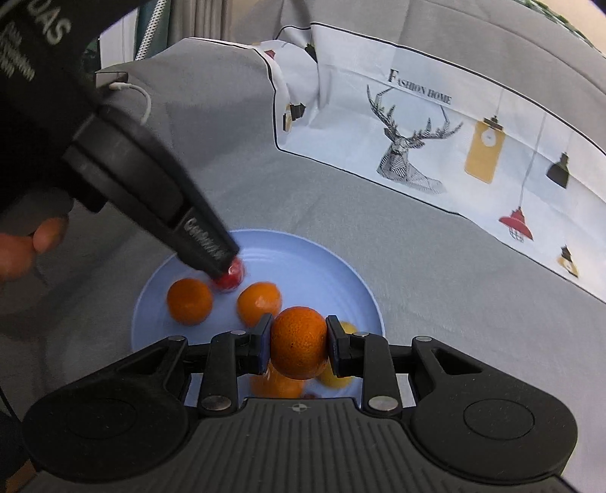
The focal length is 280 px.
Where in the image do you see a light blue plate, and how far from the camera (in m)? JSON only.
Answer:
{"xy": [303, 258], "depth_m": 0.272}

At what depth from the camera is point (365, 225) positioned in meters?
0.348

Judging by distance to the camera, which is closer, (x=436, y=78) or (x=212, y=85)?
(x=212, y=85)

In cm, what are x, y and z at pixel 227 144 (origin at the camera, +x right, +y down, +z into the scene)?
(-10.0, -15.0, 35.9)

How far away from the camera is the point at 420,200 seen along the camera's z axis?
0.408 m

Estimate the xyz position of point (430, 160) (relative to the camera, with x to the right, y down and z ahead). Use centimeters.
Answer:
(23.2, -16.8, 45.3)

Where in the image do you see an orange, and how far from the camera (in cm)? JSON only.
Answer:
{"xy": [299, 341], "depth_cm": 11.5}

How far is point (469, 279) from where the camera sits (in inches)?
11.95

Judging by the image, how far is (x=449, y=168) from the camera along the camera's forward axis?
1.458 ft

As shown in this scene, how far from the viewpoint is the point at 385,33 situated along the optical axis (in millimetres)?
404

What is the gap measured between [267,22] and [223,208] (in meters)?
0.530

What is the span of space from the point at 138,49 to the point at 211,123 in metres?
0.694

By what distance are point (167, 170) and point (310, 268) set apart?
0.206m

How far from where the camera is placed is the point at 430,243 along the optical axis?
340mm

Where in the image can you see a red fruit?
(232,274)

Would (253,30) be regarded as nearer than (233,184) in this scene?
No

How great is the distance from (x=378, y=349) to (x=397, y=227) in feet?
0.967

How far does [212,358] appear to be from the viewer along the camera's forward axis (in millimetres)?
78

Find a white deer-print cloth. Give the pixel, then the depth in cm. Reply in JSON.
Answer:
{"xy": [416, 132], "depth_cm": 46.1}

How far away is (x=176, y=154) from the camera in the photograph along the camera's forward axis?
0.284 metres
